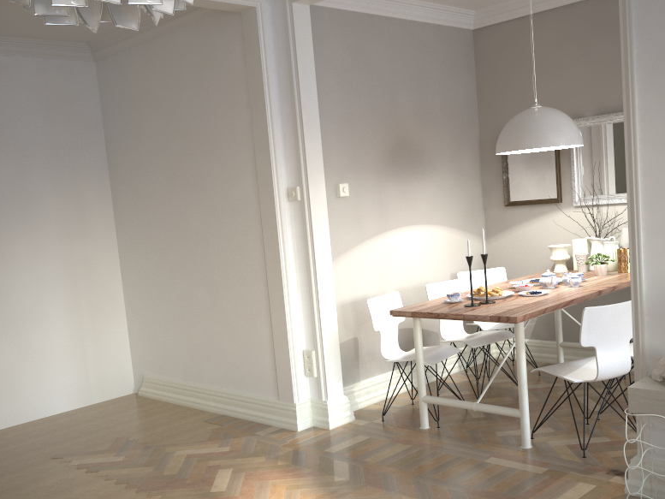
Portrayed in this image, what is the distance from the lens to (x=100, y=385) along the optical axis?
19.5ft

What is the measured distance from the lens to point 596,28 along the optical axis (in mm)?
5522

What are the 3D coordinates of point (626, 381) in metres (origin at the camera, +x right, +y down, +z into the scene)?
(2.03, 0.91, 5.27)

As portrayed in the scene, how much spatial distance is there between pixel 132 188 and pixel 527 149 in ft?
9.76

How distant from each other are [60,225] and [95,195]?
385mm

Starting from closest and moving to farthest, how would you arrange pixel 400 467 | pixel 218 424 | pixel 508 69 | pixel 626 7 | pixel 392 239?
1. pixel 626 7
2. pixel 400 467
3. pixel 218 424
4. pixel 392 239
5. pixel 508 69

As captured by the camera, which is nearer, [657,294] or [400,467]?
[657,294]

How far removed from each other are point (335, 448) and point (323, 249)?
1.23 meters

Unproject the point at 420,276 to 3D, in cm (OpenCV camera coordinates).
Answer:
(66, 20, 570)

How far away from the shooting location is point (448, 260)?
19.5 feet

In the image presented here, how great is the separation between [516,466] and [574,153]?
107 inches

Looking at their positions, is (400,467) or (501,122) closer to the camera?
(400,467)

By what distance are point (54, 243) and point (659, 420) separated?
14.3 feet

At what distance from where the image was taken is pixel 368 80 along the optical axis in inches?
209

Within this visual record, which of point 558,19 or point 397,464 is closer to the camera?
point 397,464

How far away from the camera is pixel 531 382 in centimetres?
546

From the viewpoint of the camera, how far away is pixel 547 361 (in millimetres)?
5996

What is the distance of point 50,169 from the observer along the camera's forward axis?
5.71 meters

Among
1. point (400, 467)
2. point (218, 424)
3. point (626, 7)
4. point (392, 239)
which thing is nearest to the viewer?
point (626, 7)

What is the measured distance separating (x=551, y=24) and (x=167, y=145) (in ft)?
9.69

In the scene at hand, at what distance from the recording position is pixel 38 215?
18.5 ft

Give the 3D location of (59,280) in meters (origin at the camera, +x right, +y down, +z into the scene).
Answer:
(-2.09, 0.24, 5.73)

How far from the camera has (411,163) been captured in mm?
5639
